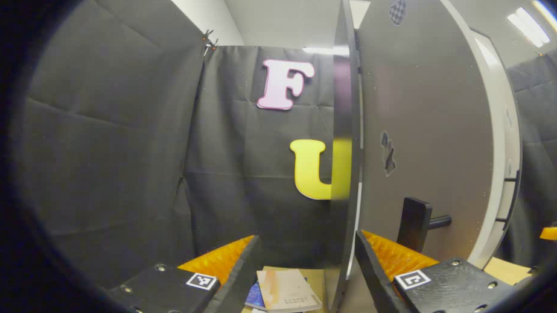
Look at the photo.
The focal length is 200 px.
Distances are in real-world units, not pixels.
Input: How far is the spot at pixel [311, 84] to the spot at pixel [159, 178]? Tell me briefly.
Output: I get 90.6 centimeters.
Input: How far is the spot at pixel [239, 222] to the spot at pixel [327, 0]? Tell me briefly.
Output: I get 256.8 centimeters.
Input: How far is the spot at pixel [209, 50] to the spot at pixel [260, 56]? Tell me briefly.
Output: I get 35.6 centimeters.
